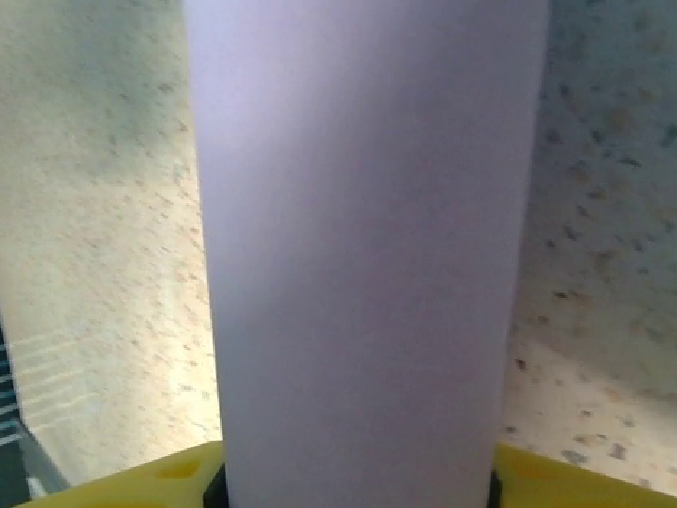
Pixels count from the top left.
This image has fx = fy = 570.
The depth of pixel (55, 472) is 21.4 inches.
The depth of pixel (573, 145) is 4.0 inches.
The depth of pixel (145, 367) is 11.6 inches.
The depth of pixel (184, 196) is 8.7 inches.
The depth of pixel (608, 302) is 4.1 inches.
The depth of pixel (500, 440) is 5.1 inches.
